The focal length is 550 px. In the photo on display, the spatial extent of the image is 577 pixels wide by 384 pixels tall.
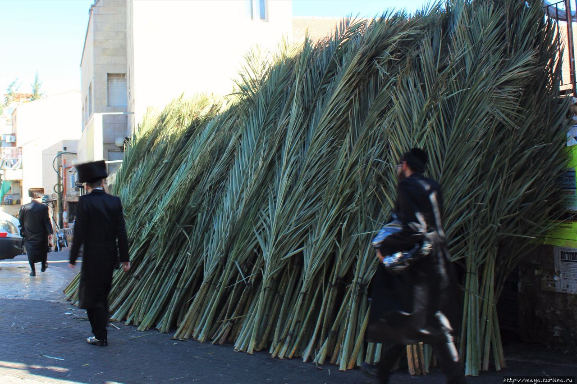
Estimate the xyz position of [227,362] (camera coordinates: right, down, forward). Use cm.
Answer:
(-50, 142, 456)

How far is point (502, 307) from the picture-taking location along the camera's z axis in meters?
5.50

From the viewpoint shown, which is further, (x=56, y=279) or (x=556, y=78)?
(x=56, y=279)

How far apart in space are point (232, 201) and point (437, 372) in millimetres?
2540

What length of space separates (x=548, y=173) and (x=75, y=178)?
59.4 feet

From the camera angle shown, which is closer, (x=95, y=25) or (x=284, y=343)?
(x=284, y=343)

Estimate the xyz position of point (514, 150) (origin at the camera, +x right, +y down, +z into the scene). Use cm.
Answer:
(183, -34, 444)

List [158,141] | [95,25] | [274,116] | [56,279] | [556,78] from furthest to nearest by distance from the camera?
[95,25]
[56,279]
[158,141]
[274,116]
[556,78]

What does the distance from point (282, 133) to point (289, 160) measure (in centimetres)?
41

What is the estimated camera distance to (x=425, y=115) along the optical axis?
15.4 ft

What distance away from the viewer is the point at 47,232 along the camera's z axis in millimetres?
10594

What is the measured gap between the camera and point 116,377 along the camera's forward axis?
4.18 metres

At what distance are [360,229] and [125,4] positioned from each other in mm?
14507

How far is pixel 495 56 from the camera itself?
4.76 metres

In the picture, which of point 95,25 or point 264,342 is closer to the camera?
point 264,342

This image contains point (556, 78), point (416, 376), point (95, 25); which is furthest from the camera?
point (95, 25)

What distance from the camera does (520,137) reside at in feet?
14.7

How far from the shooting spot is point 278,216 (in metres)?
5.00

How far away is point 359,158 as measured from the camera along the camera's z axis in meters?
4.83

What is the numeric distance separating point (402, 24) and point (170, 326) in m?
3.89

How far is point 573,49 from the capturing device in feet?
17.7

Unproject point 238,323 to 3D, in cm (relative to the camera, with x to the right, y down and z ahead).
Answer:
(-47, 124, 517)

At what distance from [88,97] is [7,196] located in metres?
30.7
